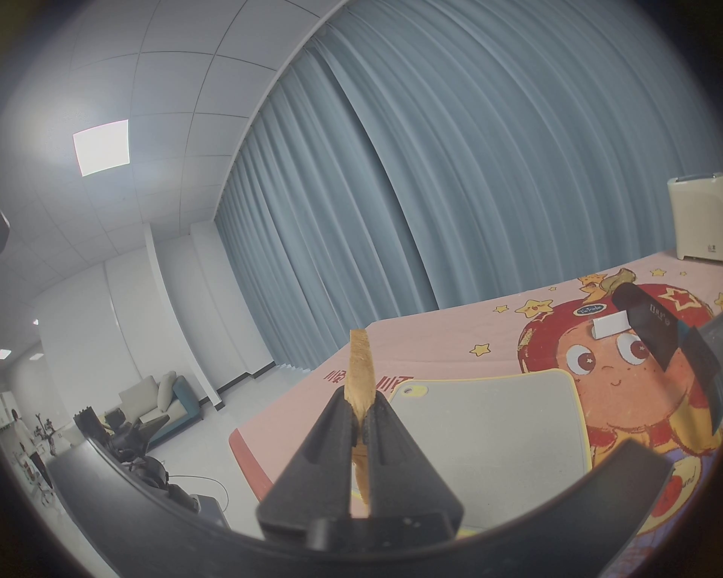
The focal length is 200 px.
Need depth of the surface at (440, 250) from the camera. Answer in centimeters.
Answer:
96.6 centimeters
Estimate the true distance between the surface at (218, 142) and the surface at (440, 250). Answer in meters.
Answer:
2.494 meters
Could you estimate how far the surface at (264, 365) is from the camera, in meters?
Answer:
2.999 meters
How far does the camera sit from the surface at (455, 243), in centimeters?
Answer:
90.0 centimeters
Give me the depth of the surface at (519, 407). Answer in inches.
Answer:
6.3 inches
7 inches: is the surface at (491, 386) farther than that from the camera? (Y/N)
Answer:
Y
